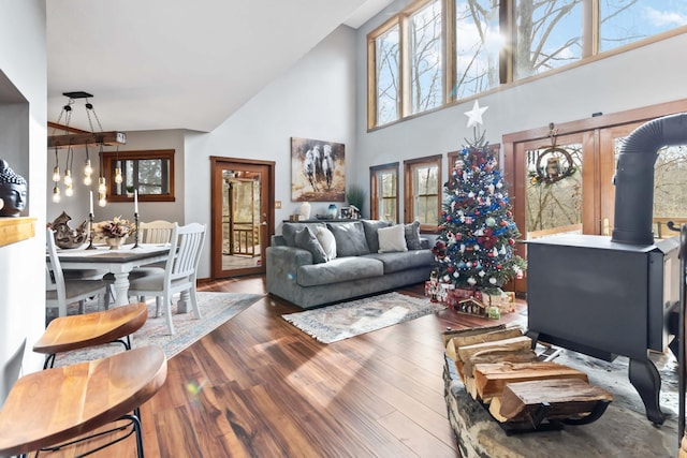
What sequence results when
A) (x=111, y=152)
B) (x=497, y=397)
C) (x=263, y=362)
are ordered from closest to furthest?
(x=497, y=397) < (x=263, y=362) < (x=111, y=152)

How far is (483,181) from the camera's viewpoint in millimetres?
3721

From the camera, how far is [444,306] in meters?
3.79

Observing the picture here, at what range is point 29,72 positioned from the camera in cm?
136

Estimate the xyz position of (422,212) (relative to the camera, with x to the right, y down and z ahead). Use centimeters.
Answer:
(137, -28, 580)

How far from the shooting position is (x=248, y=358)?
8.10ft

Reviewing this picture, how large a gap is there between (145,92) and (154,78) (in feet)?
1.56

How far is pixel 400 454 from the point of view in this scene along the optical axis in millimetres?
1485

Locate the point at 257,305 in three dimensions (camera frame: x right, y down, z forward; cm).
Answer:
(-101, 89, 390)

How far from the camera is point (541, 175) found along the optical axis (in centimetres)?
397

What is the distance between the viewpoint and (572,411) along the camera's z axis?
1197 millimetres

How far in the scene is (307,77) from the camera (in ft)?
20.7

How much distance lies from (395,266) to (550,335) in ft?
8.54

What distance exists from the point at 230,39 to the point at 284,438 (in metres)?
2.62

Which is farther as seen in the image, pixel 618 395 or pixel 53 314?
pixel 53 314

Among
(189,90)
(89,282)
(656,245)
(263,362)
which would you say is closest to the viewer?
(656,245)

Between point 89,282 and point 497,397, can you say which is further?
point 89,282

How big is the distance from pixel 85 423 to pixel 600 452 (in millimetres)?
1566

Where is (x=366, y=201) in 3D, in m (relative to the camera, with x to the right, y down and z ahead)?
(0.47, -0.57, 6.75)

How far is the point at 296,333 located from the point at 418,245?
260cm

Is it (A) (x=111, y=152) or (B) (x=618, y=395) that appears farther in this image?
(A) (x=111, y=152)

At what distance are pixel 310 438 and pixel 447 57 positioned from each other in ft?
18.0

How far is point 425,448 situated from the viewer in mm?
1522
